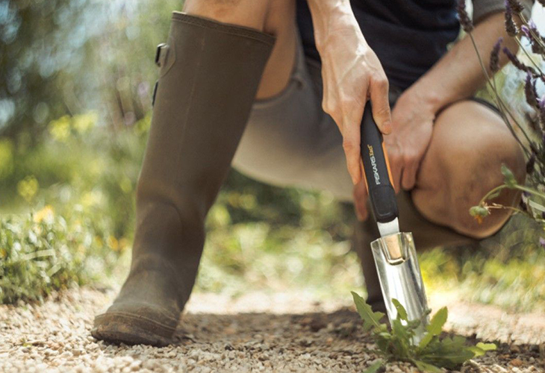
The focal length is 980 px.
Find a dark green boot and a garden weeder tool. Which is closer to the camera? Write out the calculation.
Dark green boot: at (183, 168), depth ≈ 114.8 cm
Garden weeder tool: at (390, 239), depth ≈ 99.6 cm
Depths: 99.6 < 114.8
Closer: garden weeder tool
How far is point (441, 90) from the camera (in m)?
1.215
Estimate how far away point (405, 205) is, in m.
1.256
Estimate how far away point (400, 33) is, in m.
1.315
